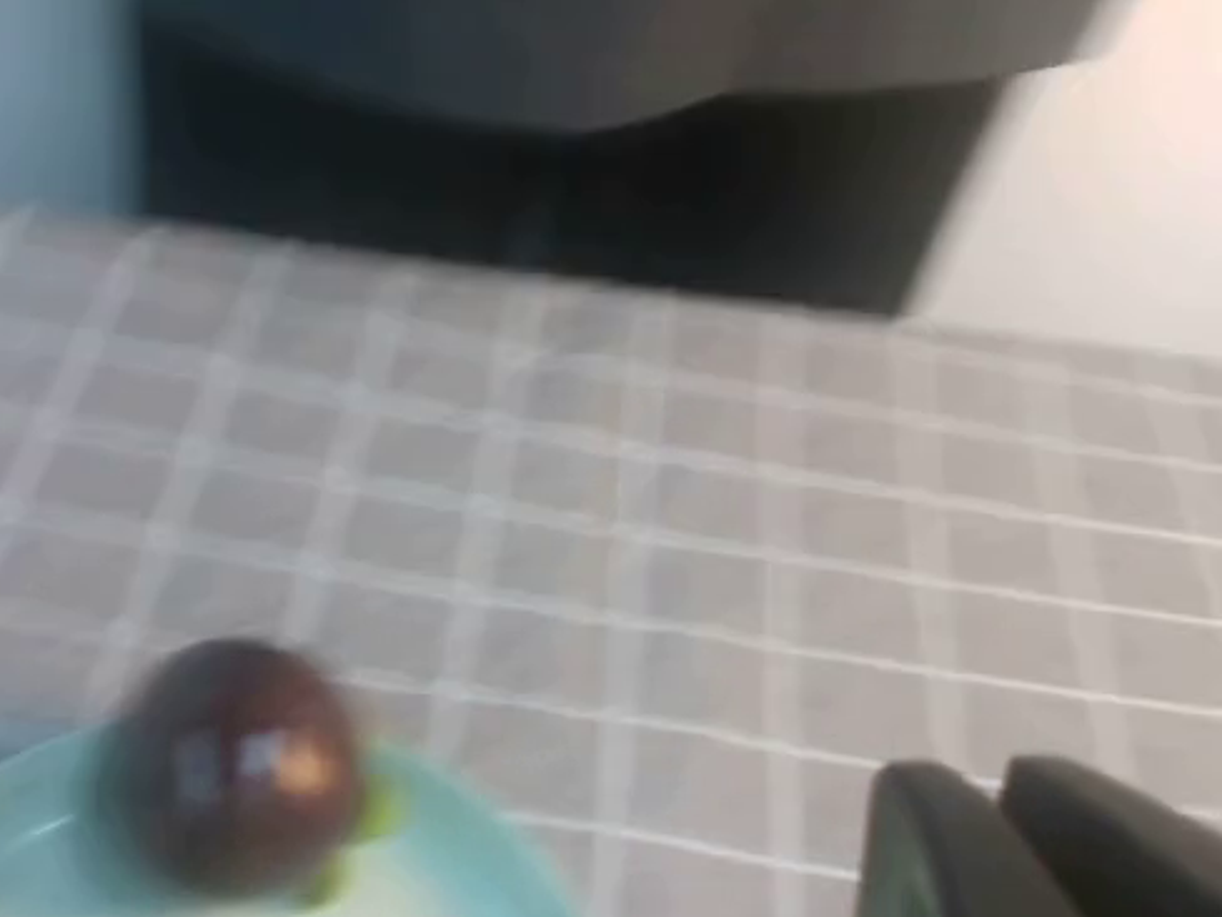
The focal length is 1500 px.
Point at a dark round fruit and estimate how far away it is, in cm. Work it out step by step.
Location: (234, 755)
Edges: (237, 640), (237, 893)
Size in the image = 893 - 640 = 253 px
Actual size ≈ 6.0 cm
Distance = focal length * actual size / size in the image = 1500 * 6.0 / 253 = 35.6 cm
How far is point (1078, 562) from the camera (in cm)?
52.6
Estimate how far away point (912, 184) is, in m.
0.627
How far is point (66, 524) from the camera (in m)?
0.472
